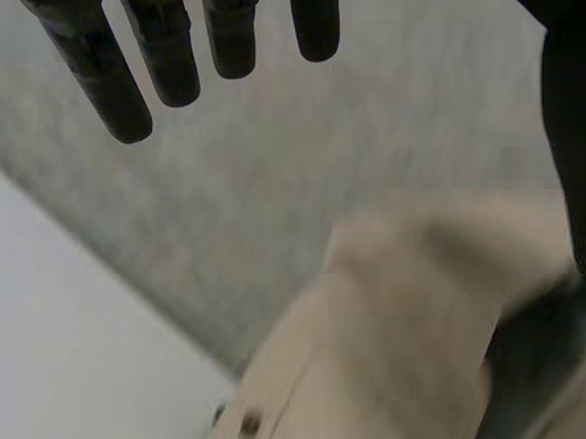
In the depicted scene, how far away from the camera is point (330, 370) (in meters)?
0.252

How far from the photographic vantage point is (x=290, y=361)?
28.3cm

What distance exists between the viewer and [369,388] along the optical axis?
225mm

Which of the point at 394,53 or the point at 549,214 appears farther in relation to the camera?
the point at 394,53

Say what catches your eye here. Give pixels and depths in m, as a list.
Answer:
- beige garment [359,426]: 0.219 m

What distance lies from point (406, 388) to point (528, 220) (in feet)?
0.274

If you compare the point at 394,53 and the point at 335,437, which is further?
the point at 394,53

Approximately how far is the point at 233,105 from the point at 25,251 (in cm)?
23.3

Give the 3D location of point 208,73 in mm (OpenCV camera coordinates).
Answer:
(-79, -137, 506)

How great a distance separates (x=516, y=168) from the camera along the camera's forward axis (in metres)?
0.503

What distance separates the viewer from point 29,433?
41.9 cm

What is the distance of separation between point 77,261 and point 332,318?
0.326 metres

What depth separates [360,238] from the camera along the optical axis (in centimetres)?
25.2

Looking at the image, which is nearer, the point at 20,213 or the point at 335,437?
the point at 335,437

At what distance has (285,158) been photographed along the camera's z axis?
1.684 feet

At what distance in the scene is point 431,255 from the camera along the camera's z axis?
0.667 feet

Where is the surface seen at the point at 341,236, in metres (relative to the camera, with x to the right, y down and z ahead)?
(0.026, 0.009, 0.271)

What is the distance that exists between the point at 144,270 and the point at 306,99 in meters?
0.235
